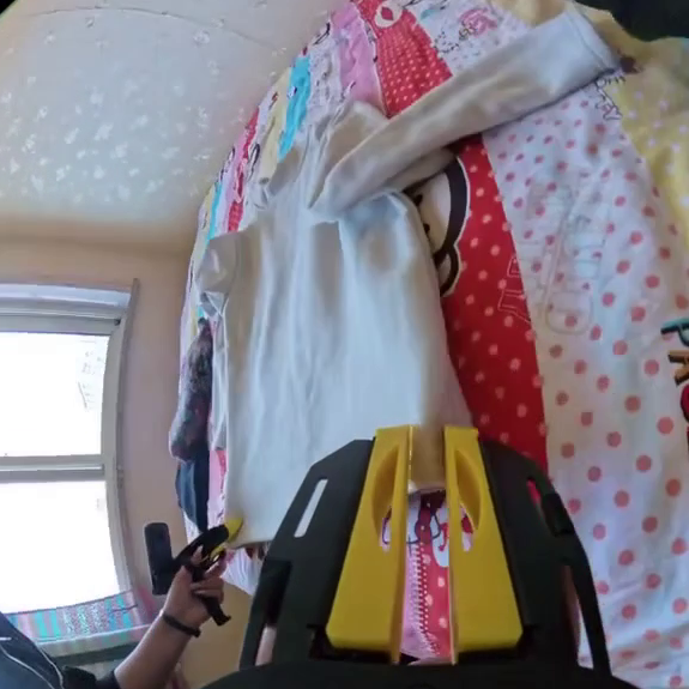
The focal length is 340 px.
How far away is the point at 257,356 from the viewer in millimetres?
459

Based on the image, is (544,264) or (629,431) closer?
(629,431)

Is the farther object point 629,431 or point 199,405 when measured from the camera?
point 199,405

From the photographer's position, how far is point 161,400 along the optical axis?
1411 millimetres

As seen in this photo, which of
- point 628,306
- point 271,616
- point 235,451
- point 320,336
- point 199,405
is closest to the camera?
point 271,616

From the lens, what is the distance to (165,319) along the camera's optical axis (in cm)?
157.0

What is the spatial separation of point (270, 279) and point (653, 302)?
436 millimetres

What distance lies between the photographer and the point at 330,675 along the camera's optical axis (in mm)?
37

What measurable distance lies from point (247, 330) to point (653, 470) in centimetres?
50.3

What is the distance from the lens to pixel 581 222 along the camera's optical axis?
15.3 centimetres

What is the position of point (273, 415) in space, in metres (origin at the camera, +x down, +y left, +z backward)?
(0.078, 0.083, -0.385)

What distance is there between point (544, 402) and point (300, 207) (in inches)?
15.59

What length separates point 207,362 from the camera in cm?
74.2

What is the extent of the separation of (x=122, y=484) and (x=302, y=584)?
1.534 meters

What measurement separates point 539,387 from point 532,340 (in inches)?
1.04

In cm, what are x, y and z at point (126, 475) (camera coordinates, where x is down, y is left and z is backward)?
(46.2, 94.1, -121.0)

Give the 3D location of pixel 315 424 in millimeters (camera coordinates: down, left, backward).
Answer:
(71, 27, -303)

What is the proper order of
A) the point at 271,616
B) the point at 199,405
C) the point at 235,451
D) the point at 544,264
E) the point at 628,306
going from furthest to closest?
the point at 199,405
the point at 235,451
the point at 544,264
the point at 628,306
the point at 271,616

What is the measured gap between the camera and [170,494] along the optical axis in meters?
1.259

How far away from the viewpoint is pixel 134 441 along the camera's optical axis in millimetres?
1285

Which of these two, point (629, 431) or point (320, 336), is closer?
point (629, 431)

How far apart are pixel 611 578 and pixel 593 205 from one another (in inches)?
7.50

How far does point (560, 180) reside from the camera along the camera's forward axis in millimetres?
170
